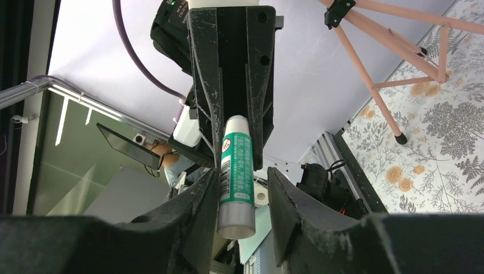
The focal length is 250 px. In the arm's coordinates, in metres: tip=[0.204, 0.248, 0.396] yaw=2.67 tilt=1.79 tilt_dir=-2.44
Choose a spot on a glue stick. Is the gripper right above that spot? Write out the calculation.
Glue stick: pixel (236, 228)
Going straight down, the gripper lands: below the image
Offset right in the image ≈ -0.013 m
Offset up in the image ≈ -0.036 m, after correcting for the viewing angle (in raw pixels, the point is above the landing spot)
Image right, in the arm's axes = (cos(yaw), sin(yaw)) = (cos(2.67), sin(2.67)) = (-0.891, 0.454)
Image up, in the arm's axes = (-sin(yaw), cos(yaw)) = (-0.454, -0.891)
Move = offset right * image right + offset up * image up = -0.013 * (-0.891, 0.454) + (-0.036) * (-0.454, -0.891) = (0.028, 0.026) m
Target = tip + move = (0.204, 0.248) + (0.028, 0.026) = (0.232, 0.274) m
Distance to move = sqrt(0.028^2 + 0.026^2) = 0.038 m
Lined up (within 0.02 m)? 0.038 >= 0.02, so no
